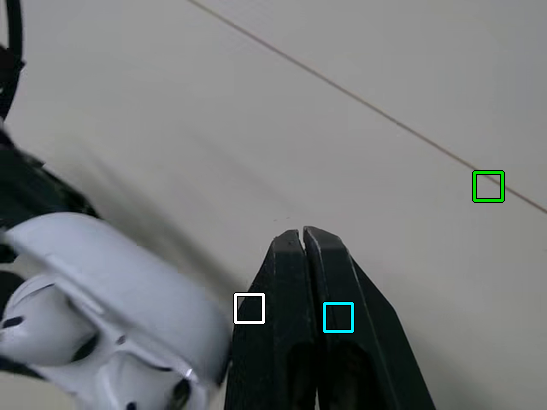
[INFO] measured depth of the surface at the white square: 6.7 cm.
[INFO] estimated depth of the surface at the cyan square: 6.0 cm.
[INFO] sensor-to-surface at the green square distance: 21.8 cm.
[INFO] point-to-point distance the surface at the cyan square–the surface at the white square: 1.8 cm.
